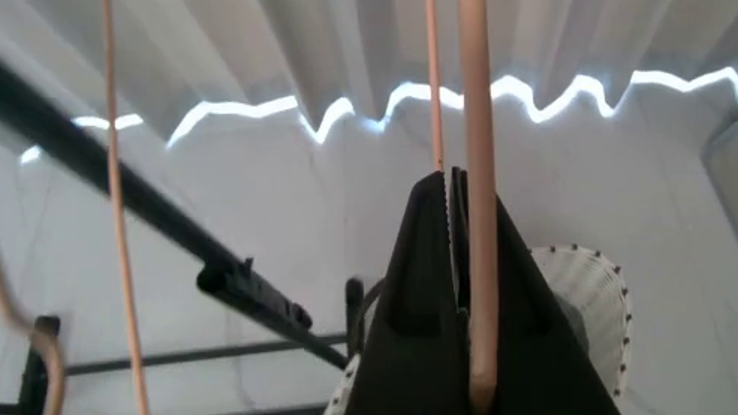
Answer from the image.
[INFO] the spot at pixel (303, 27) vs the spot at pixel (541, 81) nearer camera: spot at pixel (303, 27)
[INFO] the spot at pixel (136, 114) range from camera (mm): 1228
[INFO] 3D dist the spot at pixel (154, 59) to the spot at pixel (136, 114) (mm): 168
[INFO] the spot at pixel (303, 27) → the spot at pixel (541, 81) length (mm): 600
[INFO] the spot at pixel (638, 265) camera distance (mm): 1065
